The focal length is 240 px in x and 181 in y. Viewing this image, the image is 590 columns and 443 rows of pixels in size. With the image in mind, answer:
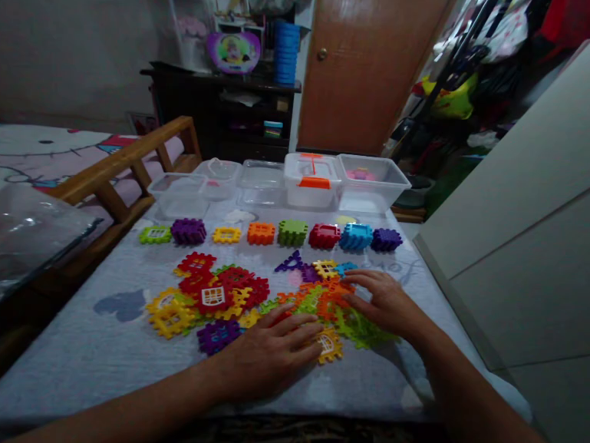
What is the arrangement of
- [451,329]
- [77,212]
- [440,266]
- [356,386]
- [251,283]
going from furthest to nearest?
[440,266] > [451,329] > [77,212] > [251,283] > [356,386]

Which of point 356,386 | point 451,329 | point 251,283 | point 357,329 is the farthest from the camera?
point 451,329

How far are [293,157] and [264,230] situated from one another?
30.5 cm

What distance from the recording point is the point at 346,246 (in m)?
0.496

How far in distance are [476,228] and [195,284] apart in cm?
96.3

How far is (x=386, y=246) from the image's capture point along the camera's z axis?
0.490 m

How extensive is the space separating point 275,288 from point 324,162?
0.473 m

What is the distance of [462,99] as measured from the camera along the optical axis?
1378mm

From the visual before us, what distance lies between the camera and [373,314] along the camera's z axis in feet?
0.986

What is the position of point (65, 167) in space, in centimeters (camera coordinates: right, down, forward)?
(-73.4, -22.9, 80.8)

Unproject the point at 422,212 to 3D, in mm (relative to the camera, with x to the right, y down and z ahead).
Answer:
(806, -73, 1485)

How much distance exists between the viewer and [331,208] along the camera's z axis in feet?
2.068

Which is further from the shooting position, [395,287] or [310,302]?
[310,302]

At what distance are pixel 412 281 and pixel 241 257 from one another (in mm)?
337

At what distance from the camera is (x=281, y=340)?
10.47 inches

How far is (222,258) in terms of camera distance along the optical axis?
1.470 ft

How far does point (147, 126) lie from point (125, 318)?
2.638 metres

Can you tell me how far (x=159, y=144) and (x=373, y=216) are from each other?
69.5 centimetres

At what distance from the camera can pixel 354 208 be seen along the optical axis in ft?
2.094

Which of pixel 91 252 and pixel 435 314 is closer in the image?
pixel 91 252

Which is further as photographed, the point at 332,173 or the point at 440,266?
the point at 440,266

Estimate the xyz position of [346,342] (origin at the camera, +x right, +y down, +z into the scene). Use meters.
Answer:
(0.075, 0.234, 0.330)

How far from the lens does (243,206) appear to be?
60.8 centimetres
